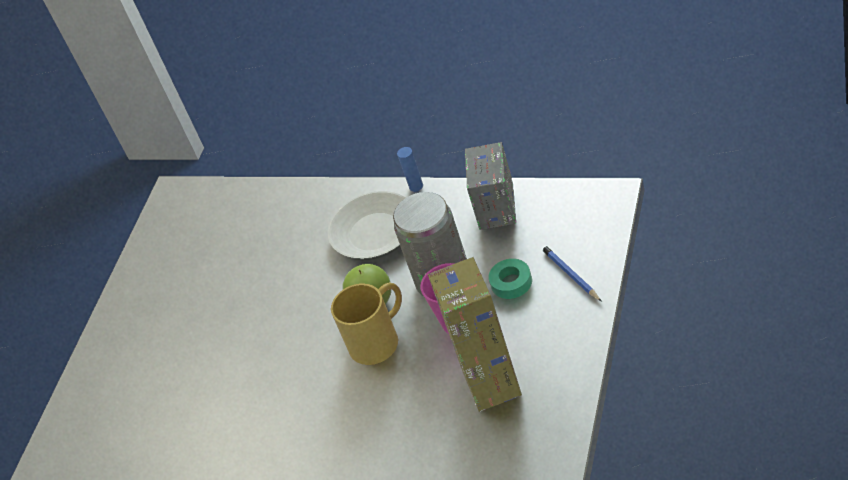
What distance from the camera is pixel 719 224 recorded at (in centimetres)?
305.6

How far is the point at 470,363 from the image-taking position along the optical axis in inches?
75.05

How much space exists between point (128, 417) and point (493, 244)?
611mm

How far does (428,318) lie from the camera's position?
6.957 ft

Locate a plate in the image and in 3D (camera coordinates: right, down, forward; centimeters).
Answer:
[365, 225], at (-9.4, -2.3, 228.1)

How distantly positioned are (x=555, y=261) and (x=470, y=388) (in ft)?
0.932

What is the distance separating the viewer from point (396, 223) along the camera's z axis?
2.052 meters

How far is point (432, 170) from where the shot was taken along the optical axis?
11.106ft

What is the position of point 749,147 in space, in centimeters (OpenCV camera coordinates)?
(73.1, -20.8, 318.9)

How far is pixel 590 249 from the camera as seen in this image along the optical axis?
7.011ft

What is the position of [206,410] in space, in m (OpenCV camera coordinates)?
(-0.322, 0.252, 2.102)

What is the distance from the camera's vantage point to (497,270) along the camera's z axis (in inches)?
83.73

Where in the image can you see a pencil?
(570, 272)

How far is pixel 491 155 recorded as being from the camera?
2189 mm

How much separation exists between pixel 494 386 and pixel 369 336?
0.206 meters

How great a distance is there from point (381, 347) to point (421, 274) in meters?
0.125

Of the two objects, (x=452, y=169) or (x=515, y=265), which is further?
(x=452, y=169)

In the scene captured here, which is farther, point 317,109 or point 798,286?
point 317,109

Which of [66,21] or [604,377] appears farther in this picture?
[66,21]
